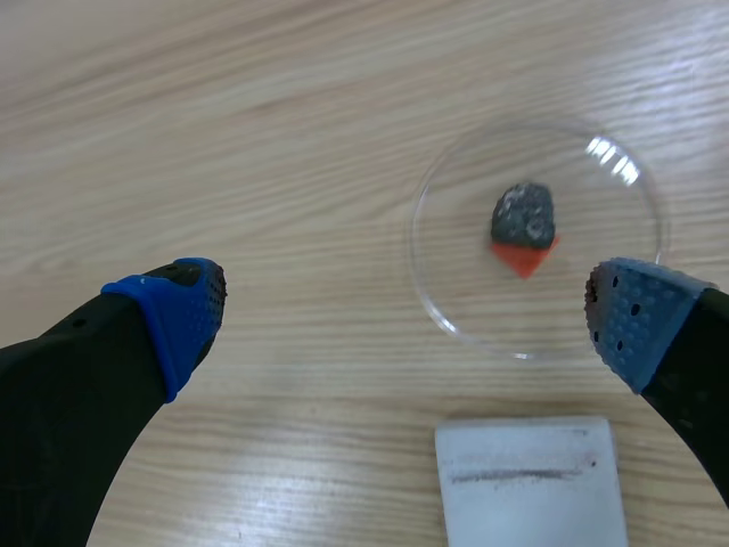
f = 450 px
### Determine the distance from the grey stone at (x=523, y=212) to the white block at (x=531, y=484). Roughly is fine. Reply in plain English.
Close to 10 cm.

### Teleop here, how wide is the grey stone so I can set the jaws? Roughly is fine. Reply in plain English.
2 cm

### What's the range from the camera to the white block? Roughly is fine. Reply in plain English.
That's 16 cm.

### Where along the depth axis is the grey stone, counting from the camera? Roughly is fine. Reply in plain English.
Around 16 cm.

